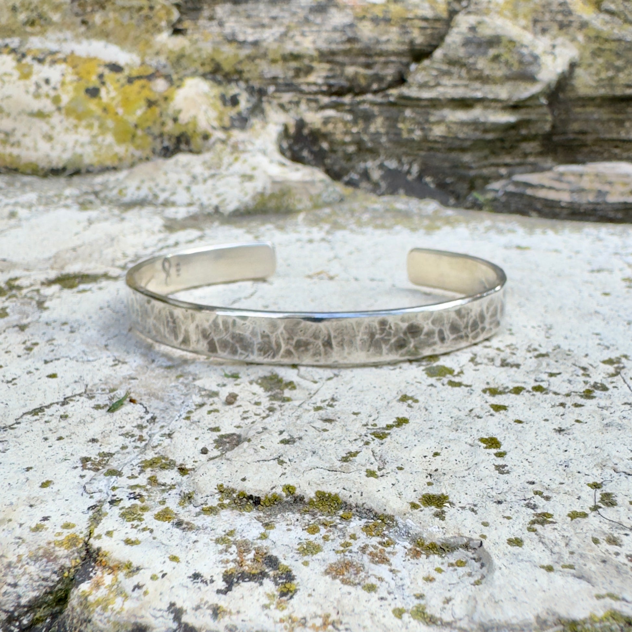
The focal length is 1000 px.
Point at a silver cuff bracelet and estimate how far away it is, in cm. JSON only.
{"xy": [312, 325], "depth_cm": 16.1}
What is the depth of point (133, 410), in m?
0.15
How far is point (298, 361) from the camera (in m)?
0.16
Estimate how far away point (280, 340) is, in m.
0.16
